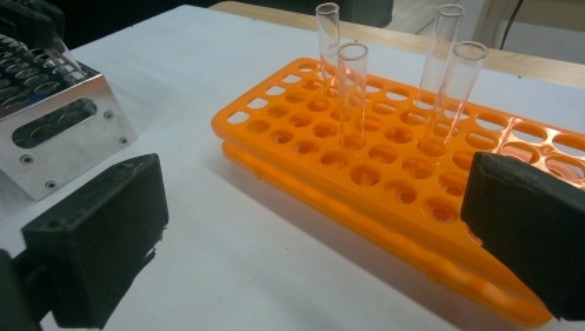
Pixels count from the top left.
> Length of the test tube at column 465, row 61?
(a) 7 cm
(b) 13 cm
(a)
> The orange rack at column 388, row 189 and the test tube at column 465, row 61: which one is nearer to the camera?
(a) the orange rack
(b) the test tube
(b)
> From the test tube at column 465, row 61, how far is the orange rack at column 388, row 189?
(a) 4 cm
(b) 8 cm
(b)
